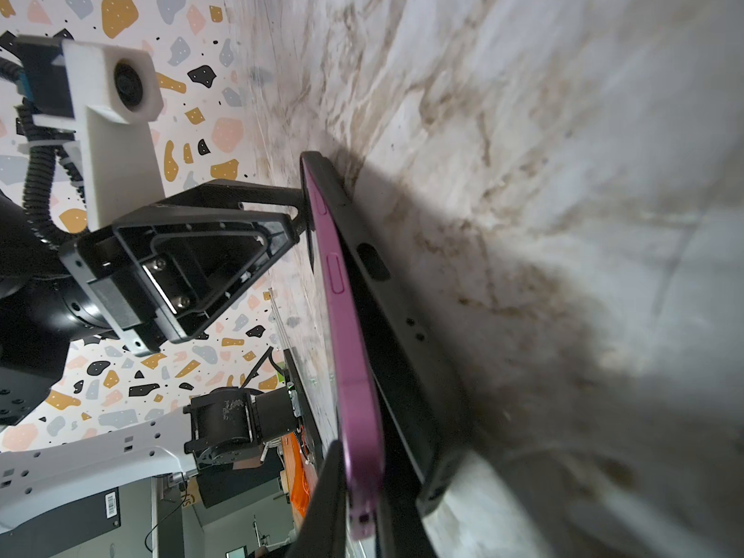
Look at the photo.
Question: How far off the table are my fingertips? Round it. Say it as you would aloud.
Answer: three centimetres

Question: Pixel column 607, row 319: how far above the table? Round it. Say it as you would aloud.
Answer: zero centimetres

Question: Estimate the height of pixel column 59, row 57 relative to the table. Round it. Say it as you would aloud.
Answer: eleven centimetres

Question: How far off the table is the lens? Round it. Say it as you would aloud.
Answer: five centimetres

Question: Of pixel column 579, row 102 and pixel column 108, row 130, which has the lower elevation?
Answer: pixel column 579, row 102

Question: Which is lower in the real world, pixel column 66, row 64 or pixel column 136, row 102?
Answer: pixel column 136, row 102

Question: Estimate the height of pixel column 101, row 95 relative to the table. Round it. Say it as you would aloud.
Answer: ten centimetres

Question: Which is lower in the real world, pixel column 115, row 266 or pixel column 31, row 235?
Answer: pixel column 115, row 266

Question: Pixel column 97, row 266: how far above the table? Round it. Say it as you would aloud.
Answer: twelve centimetres

